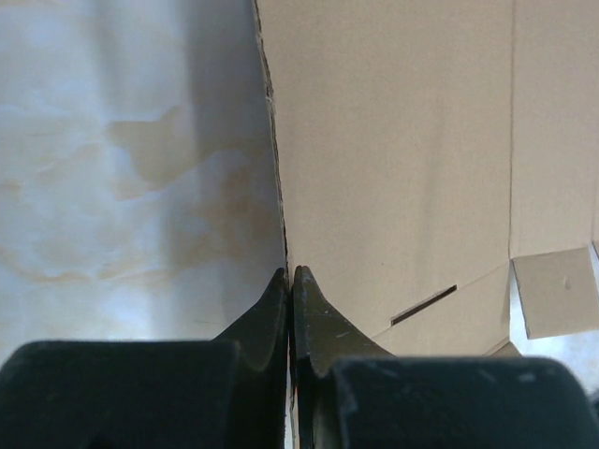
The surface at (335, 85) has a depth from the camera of 18.3 cm.
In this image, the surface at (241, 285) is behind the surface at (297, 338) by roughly 10.9 cm.
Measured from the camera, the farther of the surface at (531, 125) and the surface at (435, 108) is the surface at (531, 125).
